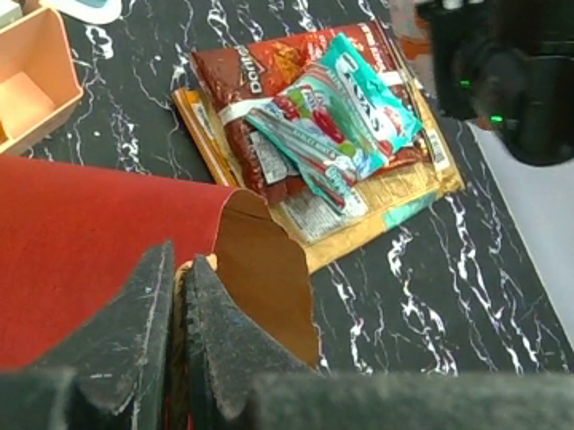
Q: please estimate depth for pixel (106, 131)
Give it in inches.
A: 21.6 in
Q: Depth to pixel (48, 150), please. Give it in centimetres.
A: 50.7 cm
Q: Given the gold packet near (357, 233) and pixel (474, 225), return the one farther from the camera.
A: Pixel (474, 225)
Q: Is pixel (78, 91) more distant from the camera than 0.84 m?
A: Nope
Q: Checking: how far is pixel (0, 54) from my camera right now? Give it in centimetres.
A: 45.7 cm
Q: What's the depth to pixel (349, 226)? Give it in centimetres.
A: 65.7 cm
